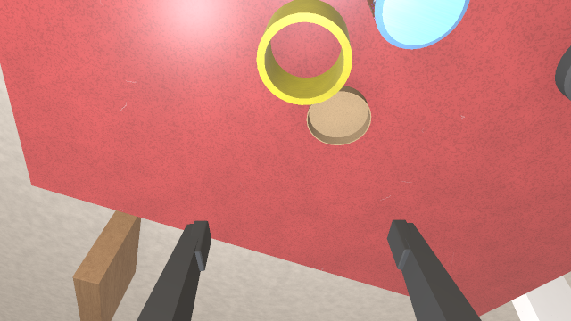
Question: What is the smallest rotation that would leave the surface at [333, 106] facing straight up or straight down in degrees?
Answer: 0 deg.

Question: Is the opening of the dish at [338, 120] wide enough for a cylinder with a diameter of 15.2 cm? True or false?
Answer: False.

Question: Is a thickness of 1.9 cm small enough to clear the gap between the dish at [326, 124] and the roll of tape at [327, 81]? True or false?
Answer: False.

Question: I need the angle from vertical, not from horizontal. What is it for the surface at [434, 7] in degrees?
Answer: 90 deg.

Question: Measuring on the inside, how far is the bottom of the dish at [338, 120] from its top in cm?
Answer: 1.3 cm.

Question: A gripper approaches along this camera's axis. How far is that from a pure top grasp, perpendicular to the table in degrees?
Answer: 41 deg.

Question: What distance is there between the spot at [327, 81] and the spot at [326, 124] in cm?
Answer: 7.3 cm.

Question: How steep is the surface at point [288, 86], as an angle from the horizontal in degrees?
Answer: 90 deg.

